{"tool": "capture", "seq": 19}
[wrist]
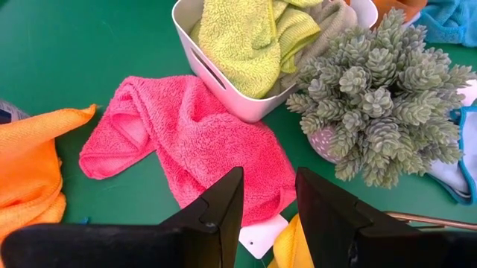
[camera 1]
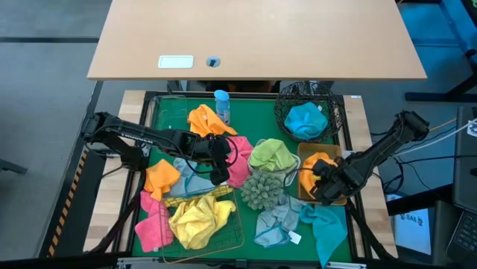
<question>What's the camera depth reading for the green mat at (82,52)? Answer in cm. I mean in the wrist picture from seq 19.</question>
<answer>The camera is 29.7 centimeters from the green mat at (82,52).</answer>
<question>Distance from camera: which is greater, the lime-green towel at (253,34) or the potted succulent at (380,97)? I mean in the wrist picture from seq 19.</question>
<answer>The lime-green towel is further away.</answer>
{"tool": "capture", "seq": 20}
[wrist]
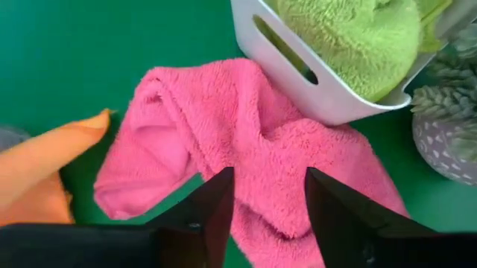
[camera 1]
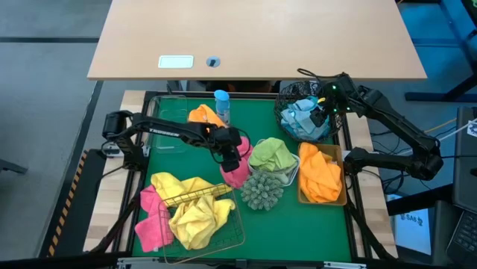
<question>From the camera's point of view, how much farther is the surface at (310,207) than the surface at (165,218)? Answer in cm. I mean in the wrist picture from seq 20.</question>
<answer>The surface at (310,207) is farther by 3.4 centimeters.</answer>
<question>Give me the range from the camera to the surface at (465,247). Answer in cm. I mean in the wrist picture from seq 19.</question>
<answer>Depth: 3.4 centimeters.</answer>
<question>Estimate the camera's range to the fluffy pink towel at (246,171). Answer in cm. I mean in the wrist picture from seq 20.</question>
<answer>15.2 centimeters.</answer>
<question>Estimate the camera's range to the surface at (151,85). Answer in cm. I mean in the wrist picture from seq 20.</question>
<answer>It's 16.4 centimeters away.</answer>
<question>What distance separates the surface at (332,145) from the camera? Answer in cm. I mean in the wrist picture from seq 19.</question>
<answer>Around 21.3 centimeters.</answer>
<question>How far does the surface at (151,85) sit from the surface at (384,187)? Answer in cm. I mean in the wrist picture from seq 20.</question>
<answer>Estimated: 19.2 centimeters.</answer>
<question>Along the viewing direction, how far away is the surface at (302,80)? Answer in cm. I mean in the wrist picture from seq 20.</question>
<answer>Close to 15.0 centimeters.</answer>
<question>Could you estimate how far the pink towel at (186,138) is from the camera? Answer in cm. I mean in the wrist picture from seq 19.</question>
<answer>Roughly 23.5 centimeters from the viewpoint.</answer>
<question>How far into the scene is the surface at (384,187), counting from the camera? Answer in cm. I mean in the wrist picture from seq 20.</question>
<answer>Maybe 18.8 centimeters.</answer>
